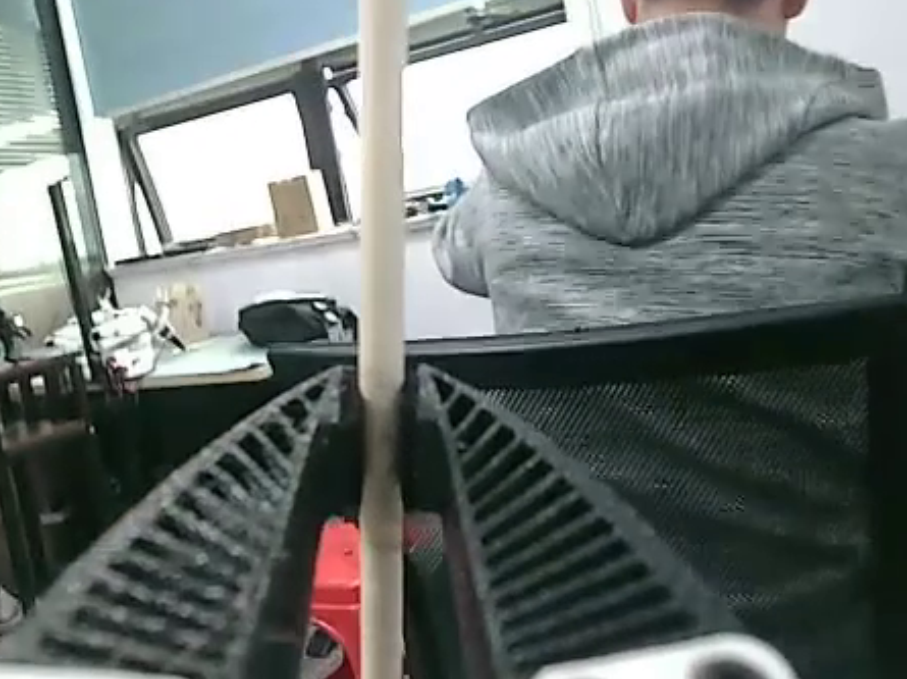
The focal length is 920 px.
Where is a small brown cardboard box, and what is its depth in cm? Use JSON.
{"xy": [302, 211], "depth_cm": 267.2}
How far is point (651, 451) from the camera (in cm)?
65.6
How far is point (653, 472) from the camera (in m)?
0.659
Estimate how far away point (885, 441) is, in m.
0.623
